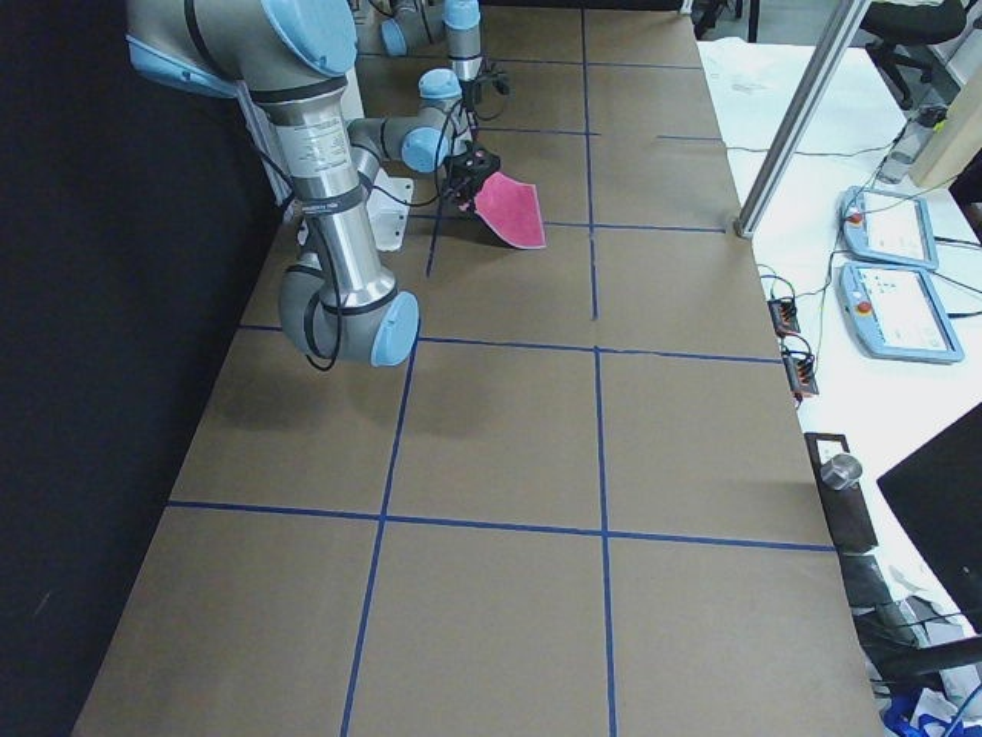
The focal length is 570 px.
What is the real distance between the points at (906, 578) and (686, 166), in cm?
112.6
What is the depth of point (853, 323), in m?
1.385
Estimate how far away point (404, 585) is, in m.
0.956
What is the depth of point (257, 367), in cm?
120.5
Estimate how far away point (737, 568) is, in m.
0.971
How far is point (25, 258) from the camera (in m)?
0.770
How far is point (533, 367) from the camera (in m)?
1.204
